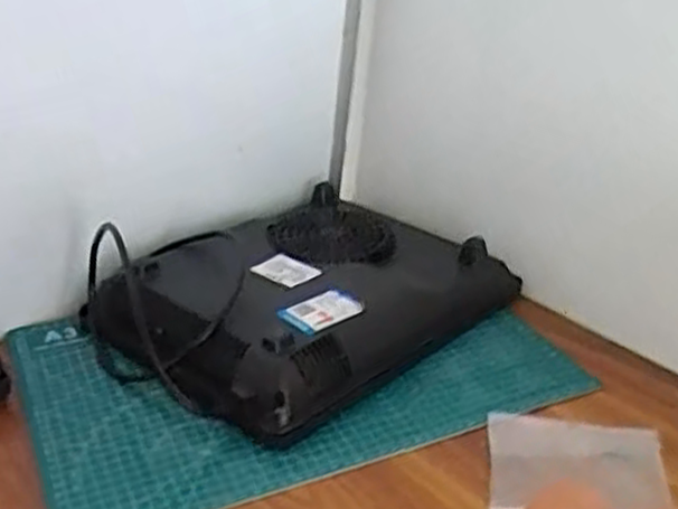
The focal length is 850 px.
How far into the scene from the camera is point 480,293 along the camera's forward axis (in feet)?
2.78

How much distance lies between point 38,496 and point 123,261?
233 millimetres

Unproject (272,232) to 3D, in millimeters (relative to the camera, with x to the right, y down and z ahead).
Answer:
(-66, -22, 855)

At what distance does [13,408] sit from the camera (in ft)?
2.23

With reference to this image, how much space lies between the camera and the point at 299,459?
63.6cm

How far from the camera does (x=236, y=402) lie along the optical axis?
26.31 inches

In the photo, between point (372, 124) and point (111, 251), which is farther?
point (372, 124)

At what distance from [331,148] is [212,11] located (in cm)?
24.6

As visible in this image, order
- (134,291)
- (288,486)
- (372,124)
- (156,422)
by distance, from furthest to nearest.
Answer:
(372,124) > (134,291) > (156,422) > (288,486)

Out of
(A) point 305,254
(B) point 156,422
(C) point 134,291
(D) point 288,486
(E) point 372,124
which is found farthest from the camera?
(E) point 372,124

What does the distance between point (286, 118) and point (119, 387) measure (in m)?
0.37

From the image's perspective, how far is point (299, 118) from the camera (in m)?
0.96

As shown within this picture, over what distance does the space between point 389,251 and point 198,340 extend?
22.9 cm

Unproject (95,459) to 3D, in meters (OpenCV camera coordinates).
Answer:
(-0.179, 0.151, 0.638)

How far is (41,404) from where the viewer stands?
0.69 meters

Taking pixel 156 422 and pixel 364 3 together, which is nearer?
pixel 156 422

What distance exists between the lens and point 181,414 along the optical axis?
2.248ft

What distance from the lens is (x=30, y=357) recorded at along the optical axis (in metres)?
0.76

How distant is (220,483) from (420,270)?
1.027 feet

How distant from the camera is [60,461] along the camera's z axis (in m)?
0.63

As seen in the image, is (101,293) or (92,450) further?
(101,293)

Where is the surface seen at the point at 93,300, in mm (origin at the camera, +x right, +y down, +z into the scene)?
(-226, 42, 796)

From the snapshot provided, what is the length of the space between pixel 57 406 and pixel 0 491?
0.09 m
